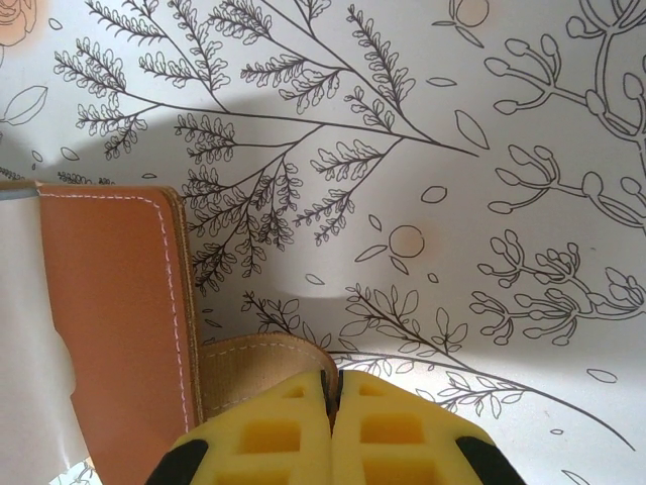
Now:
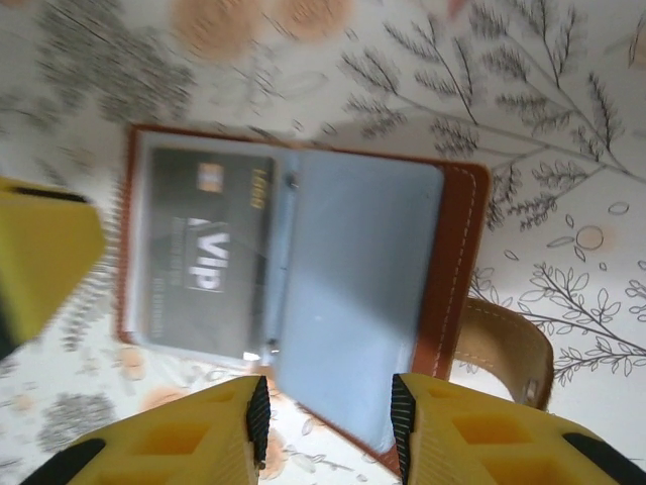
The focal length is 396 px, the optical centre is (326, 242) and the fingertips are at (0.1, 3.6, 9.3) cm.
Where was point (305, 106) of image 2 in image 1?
[37, 131]
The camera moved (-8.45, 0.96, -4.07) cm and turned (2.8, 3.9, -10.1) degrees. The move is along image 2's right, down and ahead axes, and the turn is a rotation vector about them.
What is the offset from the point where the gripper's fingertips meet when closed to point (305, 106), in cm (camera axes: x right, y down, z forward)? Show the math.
Match in image 1: (37, 131)
Lens distortion: small
With the camera's turn undone = (37, 131) rotated by (-2.8, -3.9, 10.1) degrees = (22, 93)
Parallax in x = 22 - 305 = -283 px
Pixels from centre = 22 - 326 = -304 px
Depth = (focal length * move right - pixels from centre * move ahead) / parallax = (396 * (-8.45) - (-304) * (-4.07)) / (-283) = (-3346.2 - 1237.28) / (-283) = -4583.48 / (-283) = 16.2 cm
Right of the camera = (x - centre x) * depth / focal length = (305 - 326) * 16.2 / 396 = -0.9 cm
Down from the camera = (y - centre y) * depth / focal length = (106 - 242) * 16.2 / 396 = -5.6 cm
Offset = (right, down, depth) - fingertips = (-0.9, -5.6, 16.2) - (0.1, 3.6, 9.3) = (-1.0, -9.2, 6.9) cm
Between the fingers? no
